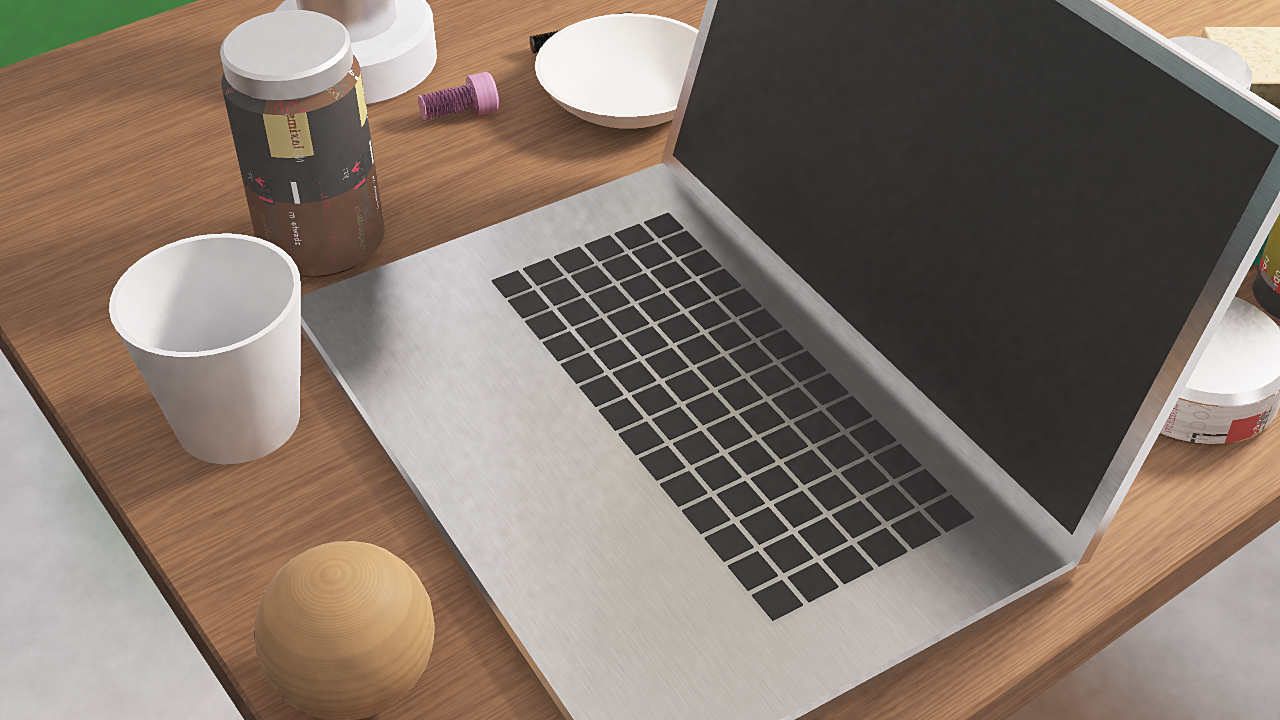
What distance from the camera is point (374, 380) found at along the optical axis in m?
0.79

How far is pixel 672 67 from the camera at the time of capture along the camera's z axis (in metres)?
1.00

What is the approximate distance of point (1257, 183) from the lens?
602 mm

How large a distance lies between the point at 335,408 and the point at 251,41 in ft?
0.62

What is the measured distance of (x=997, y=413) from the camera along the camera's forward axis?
0.73m

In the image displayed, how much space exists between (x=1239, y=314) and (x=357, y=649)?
0.46 metres

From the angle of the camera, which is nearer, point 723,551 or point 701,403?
point 723,551

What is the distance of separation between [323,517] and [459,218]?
0.750ft

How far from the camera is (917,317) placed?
0.76 metres

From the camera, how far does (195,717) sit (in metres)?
1.49

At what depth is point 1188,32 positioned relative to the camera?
1.04 m

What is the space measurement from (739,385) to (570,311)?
0.10 m

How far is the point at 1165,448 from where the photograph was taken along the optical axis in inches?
30.19

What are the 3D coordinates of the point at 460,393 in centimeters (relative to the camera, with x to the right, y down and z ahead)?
(-8.9, 1.7, 78.1)

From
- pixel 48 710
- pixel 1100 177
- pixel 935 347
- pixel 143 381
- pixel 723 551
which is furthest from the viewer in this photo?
pixel 48 710

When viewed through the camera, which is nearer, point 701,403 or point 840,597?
point 840,597

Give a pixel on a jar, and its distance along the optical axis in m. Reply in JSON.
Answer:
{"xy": [303, 139], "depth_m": 0.796}

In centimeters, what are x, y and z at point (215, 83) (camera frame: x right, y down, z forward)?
(-26.9, -17.5, 100.3)

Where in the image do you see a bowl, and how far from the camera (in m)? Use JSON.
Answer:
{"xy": [618, 68], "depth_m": 1.005}
